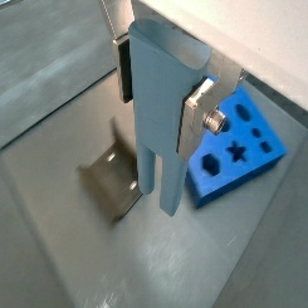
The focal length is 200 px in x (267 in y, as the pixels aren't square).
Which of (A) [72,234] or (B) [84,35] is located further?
(B) [84,35]

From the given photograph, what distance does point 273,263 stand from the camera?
1.126 ft

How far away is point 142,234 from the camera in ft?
1.301

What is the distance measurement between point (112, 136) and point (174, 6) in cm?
42.4

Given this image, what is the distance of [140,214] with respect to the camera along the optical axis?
0.414 m

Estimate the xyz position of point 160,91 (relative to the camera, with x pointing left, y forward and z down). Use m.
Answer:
(-0.004, 0.128, -0.031)

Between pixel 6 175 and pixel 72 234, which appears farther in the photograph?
pixel 6 175

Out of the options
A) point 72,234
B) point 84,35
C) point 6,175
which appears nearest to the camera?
point 72,234

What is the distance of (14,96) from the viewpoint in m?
0.463

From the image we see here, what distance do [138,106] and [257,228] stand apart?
37.7 centimetres

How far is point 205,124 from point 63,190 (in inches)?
15.48

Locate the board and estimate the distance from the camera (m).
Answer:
(236, 146), 0.449 m

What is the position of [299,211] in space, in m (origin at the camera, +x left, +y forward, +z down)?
(-0.284, 0.387, 0.085)

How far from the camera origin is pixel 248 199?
17.50 inches

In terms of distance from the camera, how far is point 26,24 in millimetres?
471

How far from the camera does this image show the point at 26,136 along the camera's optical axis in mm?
476

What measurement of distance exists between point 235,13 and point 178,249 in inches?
14.44

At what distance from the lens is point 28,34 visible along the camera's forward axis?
0.473 meters
